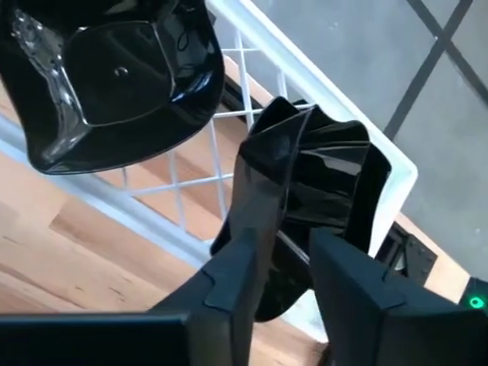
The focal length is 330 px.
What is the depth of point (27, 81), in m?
0.13
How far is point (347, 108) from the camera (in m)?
0.22
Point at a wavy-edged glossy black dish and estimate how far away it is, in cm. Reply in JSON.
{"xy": [109, 64], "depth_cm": 14.9}
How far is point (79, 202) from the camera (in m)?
0.29
